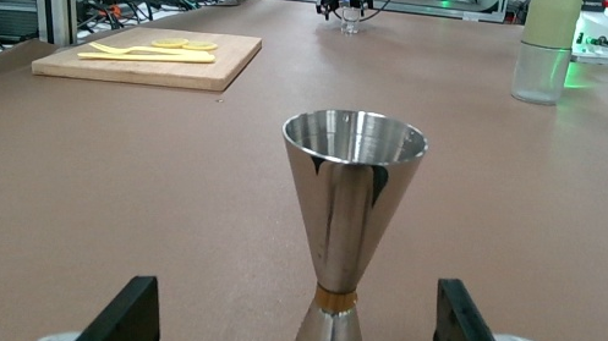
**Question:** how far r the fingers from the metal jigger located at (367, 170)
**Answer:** ~5.9 cm

